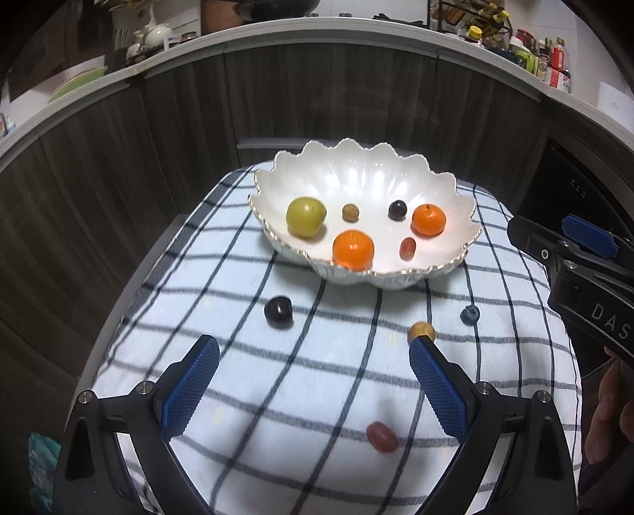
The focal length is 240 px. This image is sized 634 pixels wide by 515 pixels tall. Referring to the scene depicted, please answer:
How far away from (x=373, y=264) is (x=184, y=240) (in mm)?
250

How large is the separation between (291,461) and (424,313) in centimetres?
19.1

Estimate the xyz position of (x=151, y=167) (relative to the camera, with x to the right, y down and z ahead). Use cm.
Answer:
(-64.9, -41.1, 74.2)

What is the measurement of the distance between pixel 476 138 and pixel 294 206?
2.105 feet

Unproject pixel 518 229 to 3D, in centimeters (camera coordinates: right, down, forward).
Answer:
(11.8, -2.4, 10.3)

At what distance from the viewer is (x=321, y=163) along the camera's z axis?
36.0 centimetres

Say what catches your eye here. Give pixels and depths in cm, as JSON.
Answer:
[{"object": "dark plum", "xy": [278, 311], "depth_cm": 21.7}, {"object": "cloth", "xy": [246, 396], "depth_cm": 18.1}, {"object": "bowl", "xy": [356, 174], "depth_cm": 37.1}]

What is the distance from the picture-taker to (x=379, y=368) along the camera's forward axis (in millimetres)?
199

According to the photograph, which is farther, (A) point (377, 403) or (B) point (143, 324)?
(B) point (143, 324)

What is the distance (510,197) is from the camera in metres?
0.615

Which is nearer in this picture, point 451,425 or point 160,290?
point 451,425

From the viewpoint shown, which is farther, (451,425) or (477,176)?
(477,176)

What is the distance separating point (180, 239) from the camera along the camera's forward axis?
0.976 ft

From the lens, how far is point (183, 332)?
0.712ft

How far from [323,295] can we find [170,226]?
1009 mm

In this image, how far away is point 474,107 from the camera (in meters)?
0.452

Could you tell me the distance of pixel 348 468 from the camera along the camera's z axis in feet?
0.461

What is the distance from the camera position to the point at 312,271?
0.272 metres
